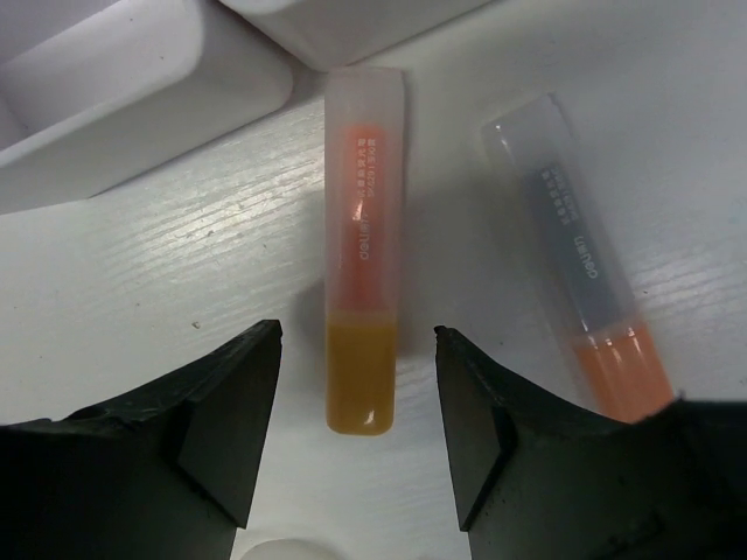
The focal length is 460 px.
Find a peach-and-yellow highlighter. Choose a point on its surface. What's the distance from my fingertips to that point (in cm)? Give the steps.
Where the fingertips would meet: at (354, 335), depth ≈ 14.9 cm
Peach-and-yellow highlighter: at (364, 98), depth ≈ 13.2 cm
Ahead = object depth − fingertip depth = 13.2 − 14.9 = -1.7 cm
Right of the fingertips ≈ 0.4 cm
Down from the fingertips ≈ -7.0 cm
Distance = √(ahead² + right² + down²) = √((-1.7)² + 0.4² + (-7.0)²) = 7.2 cm
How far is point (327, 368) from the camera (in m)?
0.153
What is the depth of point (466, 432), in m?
0.100
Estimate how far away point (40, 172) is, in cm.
9.8
